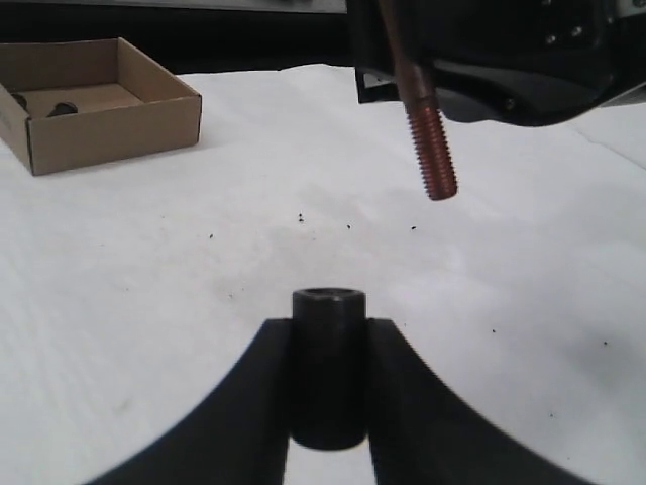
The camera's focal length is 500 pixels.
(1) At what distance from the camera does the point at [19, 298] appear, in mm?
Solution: approx. 290 mm
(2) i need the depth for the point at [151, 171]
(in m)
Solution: approx. 0.42 m
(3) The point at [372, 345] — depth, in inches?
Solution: approx. 4 in
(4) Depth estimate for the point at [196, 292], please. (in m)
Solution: approx. 0.33 m
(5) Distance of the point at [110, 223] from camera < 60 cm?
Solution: yes
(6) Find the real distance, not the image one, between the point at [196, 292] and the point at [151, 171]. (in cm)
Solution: approx. 15 cm
